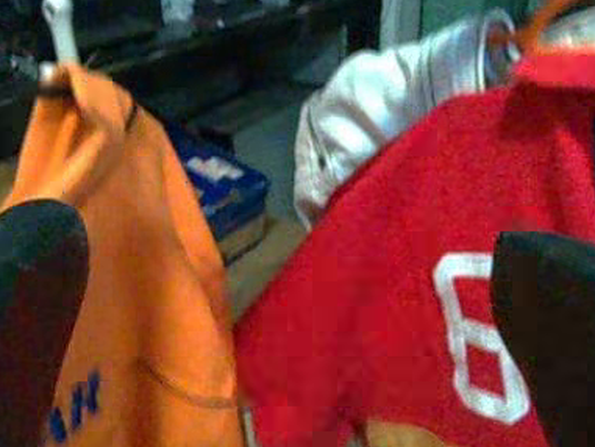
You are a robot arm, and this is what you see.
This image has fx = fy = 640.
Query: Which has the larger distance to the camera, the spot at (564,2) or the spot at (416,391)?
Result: The spot at (416,391).
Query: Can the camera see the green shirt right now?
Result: No.
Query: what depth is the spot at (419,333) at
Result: 37.2 centimeters.
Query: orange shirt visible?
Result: Yes.
